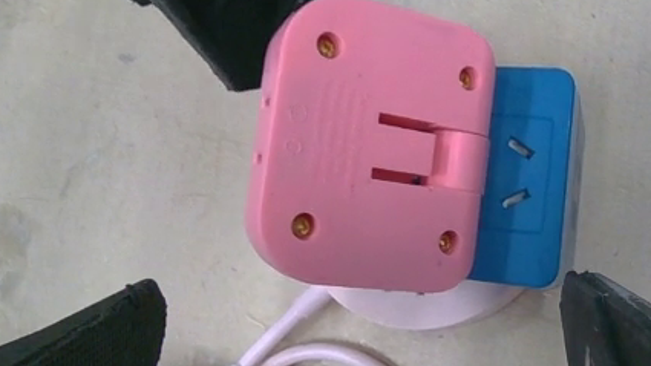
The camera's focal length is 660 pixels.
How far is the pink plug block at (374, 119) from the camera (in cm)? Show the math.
Physical size ≈ 6.4 cm
Edges: (354, 287), (389, 7)
Size in pixels = √((389 - 354)² + (287 - 7)²) = 282 px
Depth = focal length · physical size / size in pixels = 660 · 6.4 / 282 = 15.0 cm
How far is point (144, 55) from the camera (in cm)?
33.0
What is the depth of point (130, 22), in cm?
33.7
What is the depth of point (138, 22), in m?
0.335
